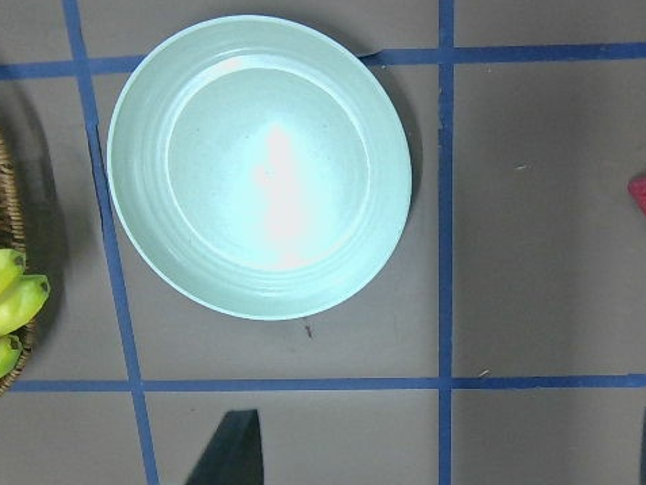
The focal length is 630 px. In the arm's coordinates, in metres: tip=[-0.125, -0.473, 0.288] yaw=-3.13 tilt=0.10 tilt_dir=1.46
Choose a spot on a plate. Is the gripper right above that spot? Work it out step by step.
Plate: pixel (260, 170)
Spot straight below the gripper: (435, 195)
Offset right in the picture ~ -0.117 m
Offset up in the picture ~ 0.020 m
Picture right, in the arm's axes = (cos(yaw), sin(yaw)) = (cos(-3.13), sin(-3.13)) = (-1.000, -0.012)
Picture up, in the arm's axes = (-sin(yaw), cos(yaw)) = (0.012, -1.000)
Move = offset right * picture right + offset up * picture up = -0.117 * (-1.000, -0.012) + 0.020 * (0.012, -1.000) = (0.117, -0.019) m
Target = tip + move = (-0.125, -0.473) + (0.117, -0.019) = (-0.008, -0.492) m
Length of the move = sqrt(0.117**2 + (-0.019)**2) = 0.119 m
Lined up (within 0.02 m)? 0.119 >= 0.02, so no
